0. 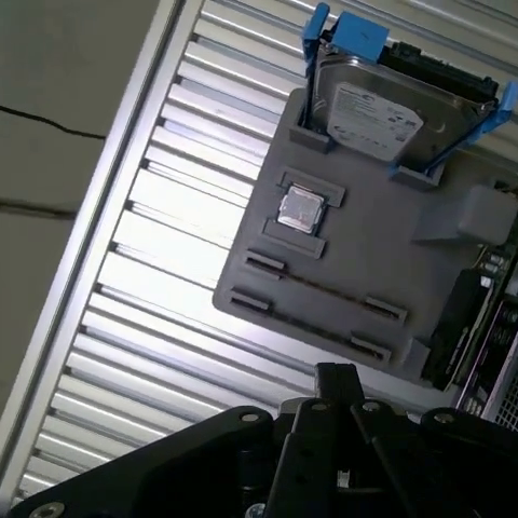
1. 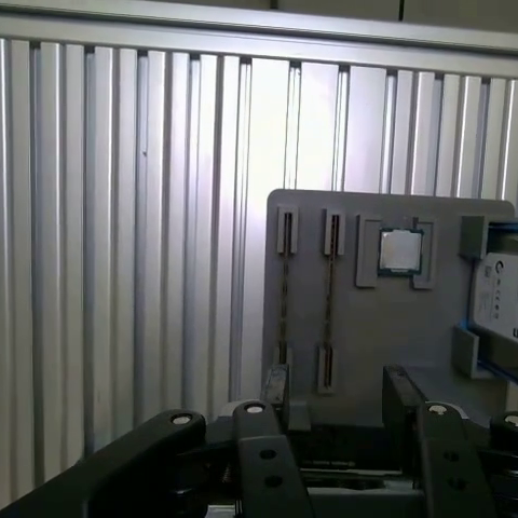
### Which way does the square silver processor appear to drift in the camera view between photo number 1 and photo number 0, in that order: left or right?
Left.

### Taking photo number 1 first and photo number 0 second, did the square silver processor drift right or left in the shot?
Left.

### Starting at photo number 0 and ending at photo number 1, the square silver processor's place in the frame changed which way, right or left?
Right.

